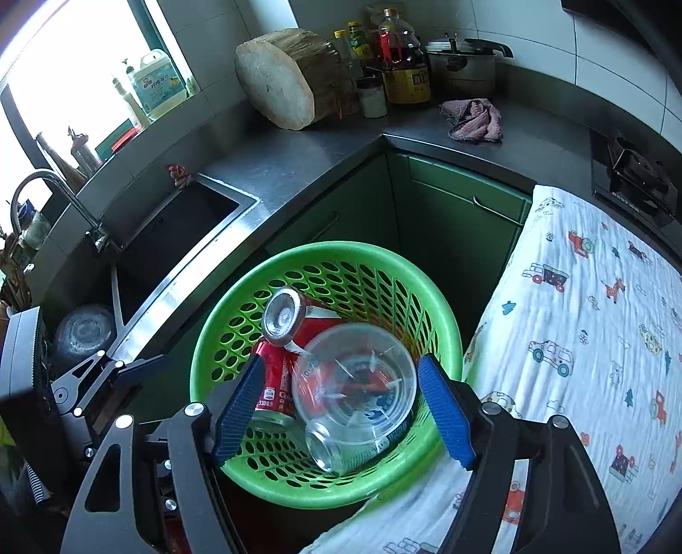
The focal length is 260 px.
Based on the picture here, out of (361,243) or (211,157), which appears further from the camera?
(211,157)

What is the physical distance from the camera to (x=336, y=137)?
517 mm

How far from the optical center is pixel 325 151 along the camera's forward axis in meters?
0.488

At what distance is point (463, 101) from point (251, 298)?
0.585 metres

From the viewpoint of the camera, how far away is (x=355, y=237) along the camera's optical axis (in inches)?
23.17

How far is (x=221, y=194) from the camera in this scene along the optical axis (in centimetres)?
50.2

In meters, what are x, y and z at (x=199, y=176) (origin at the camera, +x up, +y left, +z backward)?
(0.319, 0.396, -0.613)

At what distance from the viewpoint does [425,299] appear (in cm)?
22.9

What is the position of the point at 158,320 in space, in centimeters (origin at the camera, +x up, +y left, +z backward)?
(-4.8, 29.0, -34.5)

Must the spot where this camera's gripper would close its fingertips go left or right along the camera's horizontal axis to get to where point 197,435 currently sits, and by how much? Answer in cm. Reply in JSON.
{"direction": "left", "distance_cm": 4.5}

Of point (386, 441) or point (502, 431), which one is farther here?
point (386, 441)

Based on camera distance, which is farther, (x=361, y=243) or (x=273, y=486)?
(x=361, y=243)

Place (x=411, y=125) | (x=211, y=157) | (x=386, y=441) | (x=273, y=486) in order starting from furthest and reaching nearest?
1. (x=211, y=157)
2. (x=411, y=125)
3. (x=386, y=441)
4. (x=273, y=486)

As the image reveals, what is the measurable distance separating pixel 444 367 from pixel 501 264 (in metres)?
0.433

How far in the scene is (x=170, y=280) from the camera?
384 mm

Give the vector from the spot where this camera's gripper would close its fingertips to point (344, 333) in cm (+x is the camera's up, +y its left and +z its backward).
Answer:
(-0.9, -0.3, -14.5)

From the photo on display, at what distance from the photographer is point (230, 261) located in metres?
0.385

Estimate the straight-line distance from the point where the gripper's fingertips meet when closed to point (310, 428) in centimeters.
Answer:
14.4

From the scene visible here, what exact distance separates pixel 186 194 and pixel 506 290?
2.489 ft

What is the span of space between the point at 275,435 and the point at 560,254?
1.258ft

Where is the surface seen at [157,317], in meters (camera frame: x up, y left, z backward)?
(-0.044, 0.297, -0.350)

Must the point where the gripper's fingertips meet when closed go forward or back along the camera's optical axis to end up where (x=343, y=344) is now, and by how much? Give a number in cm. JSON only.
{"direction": "forward", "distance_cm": 14.3}

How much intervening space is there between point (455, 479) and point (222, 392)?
0.179 m

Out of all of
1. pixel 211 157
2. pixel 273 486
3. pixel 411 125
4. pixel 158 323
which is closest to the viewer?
pixel 273 486

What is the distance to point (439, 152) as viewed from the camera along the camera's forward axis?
0.423m

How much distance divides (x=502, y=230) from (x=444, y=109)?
0.318 meters

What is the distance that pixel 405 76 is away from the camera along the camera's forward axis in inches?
18.03
